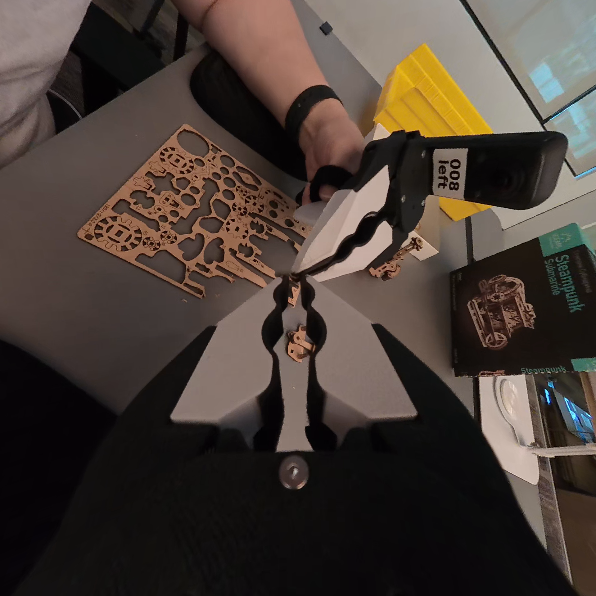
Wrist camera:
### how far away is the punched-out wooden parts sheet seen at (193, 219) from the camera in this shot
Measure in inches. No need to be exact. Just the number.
9

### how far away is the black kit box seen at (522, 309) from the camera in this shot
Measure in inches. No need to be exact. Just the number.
13

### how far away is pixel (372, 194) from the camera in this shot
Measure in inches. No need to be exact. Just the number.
7

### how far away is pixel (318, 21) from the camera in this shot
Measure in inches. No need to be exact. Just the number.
20

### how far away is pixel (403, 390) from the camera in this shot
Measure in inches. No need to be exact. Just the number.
3

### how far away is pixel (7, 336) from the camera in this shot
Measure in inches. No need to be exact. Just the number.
6

